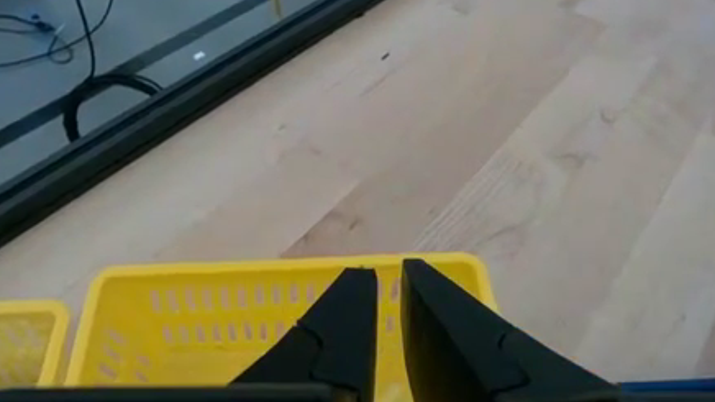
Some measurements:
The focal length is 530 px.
distance from camera to the point at <200, 230>: 28.4 centimeters
estimated depth of the point at <510, 166>: 32.7 centimeters
depth separation the point at <74, 232> to the point at <594, 168>: 5.2 centimeters
the point at <642, 105> depth: 36.9 centimeters
measured depth of the point at <528, 251>: 28.8 centimeters
distance camera to the point at <186, 159>: 31.4 centimeters
the point at <528, 251> → the point at <74, 232> length: 24.3 centimeters
est. distance the point at <594, 168> to the point at <186, 159>: 24.8 centimeters
